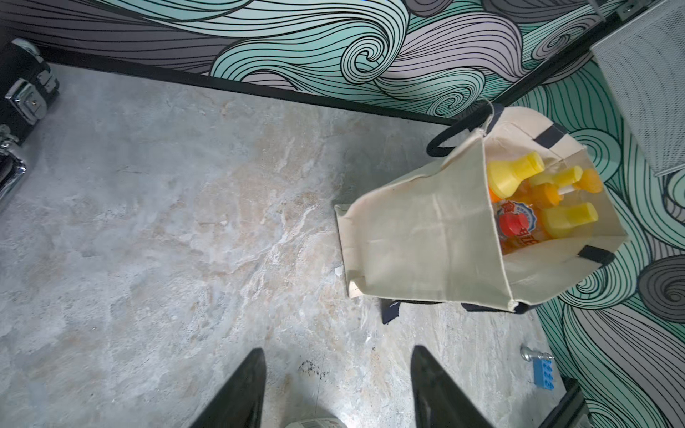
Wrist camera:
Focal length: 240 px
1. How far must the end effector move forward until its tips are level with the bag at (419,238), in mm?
about 169 mm
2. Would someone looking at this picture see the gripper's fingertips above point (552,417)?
yes
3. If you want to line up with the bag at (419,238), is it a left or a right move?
right
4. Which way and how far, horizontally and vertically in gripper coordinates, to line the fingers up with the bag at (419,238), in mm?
right by 91 mm, then down by 52 mm
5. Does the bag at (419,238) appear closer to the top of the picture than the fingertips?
yes
